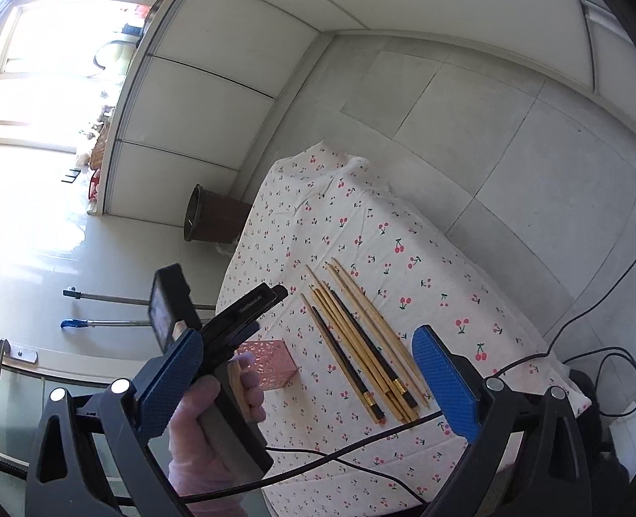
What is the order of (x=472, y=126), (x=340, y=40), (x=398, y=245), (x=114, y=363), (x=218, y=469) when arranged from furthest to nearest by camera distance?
(x=340, y=40), (x=114, y=363), (x=472, y=126), (x=398, y=245), (x=218, y=469)

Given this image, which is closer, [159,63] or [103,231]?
[159,63]

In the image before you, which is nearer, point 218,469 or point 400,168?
point 218,469

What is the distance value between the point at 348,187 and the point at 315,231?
90 millimetres

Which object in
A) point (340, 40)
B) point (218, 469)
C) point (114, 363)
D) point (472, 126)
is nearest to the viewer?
point (218, 469)

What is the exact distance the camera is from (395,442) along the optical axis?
25.1 cm

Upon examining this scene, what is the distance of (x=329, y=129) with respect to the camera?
34.10 inches

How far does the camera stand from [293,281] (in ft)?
1.481

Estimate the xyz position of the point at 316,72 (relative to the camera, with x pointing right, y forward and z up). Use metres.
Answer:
(0.003, 0.985, 0.856)

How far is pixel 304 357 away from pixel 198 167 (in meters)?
1.068

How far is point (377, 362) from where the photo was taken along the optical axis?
0.294 meters

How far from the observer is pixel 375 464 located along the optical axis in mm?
262

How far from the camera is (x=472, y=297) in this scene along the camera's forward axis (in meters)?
0.227

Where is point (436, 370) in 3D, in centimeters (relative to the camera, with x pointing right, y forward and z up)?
(4.7, 9.0, -4.4)

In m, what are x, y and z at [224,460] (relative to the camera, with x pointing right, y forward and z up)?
(-0.072, 0.152, -0.162)

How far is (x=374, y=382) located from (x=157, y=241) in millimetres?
1200

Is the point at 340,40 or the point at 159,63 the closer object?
the point at 159,63

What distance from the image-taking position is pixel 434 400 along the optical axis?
231 mm

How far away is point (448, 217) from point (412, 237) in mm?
283

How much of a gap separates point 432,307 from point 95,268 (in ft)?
3.759

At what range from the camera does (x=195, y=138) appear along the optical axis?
99.9cm

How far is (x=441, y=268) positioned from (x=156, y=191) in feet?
4.198

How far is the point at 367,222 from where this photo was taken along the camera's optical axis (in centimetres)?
34.4
